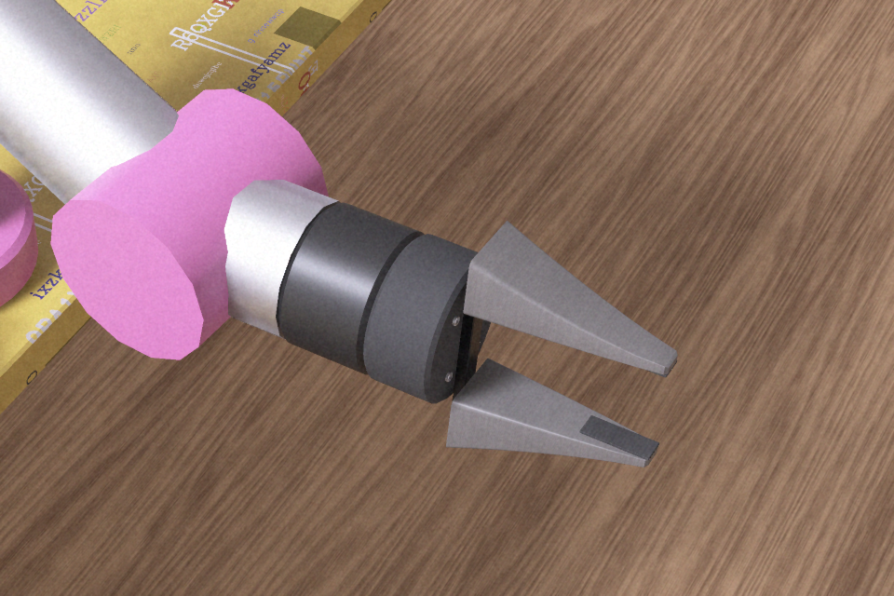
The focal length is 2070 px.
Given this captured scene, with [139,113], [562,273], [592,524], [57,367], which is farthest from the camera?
[57,367]

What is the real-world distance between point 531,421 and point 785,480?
119.6 centimetres

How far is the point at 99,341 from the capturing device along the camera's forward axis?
224.2 centimetres

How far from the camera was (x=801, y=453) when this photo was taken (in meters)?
2.15

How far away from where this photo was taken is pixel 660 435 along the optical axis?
2.16 m

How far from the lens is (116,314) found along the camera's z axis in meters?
1.01

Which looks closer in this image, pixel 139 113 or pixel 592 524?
pixel 139 113

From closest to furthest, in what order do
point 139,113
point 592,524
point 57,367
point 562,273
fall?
1. point 562,273
2. point 139,113
3. point 592,524
4. point 57,367

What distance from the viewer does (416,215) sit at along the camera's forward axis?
2400 mm

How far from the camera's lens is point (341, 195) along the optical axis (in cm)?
242.3

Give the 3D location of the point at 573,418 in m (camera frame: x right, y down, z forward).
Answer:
(0.060, 0.057, 0.974)

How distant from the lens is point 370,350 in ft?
3.15

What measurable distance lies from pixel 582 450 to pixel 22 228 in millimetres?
418

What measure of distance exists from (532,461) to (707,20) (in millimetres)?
807

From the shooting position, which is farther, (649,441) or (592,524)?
(592,524)

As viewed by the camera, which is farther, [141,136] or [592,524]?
[592,524]

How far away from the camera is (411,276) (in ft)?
3.12

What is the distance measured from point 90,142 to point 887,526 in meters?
1.28

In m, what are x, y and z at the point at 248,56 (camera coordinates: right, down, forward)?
(-0.134, -0.163, 1.397)

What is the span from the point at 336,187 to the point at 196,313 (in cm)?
146.6

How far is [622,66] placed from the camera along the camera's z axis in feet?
8.57

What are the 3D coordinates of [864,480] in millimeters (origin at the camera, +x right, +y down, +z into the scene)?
(429, 187, 2122)

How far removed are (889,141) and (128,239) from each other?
5.580ft
